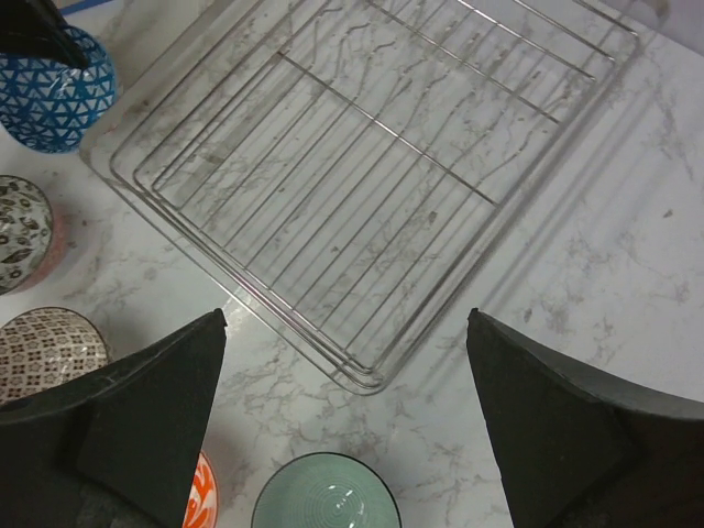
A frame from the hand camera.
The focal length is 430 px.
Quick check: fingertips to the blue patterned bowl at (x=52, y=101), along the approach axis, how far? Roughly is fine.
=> 29 centimeters
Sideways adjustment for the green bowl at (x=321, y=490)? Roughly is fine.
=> 2 centimeters to the left
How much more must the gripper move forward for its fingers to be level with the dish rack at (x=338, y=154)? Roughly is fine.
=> 30 centimeters
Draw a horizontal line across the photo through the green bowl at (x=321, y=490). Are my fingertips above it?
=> Yes
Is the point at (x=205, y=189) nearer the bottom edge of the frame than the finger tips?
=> No
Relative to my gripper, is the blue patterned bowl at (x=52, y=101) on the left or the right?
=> Left
